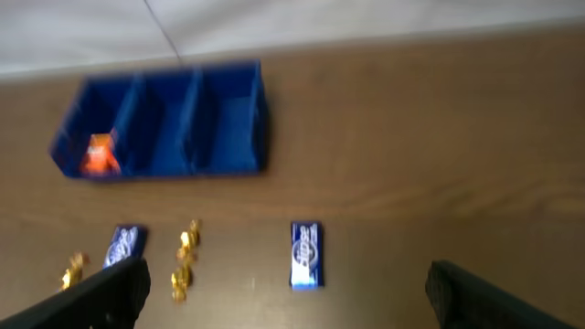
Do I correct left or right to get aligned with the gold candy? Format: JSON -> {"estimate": "left"}
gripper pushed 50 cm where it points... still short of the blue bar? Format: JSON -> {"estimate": false}
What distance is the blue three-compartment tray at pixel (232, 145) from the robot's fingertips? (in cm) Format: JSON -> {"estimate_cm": 39.0}
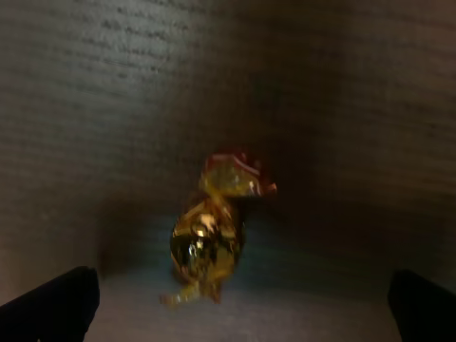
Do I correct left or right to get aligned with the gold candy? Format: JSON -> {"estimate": "left"}
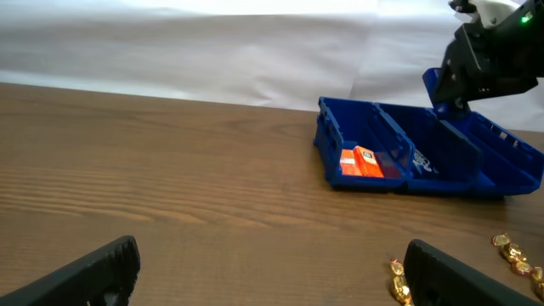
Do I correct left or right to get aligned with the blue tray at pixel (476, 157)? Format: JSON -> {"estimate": "right"}
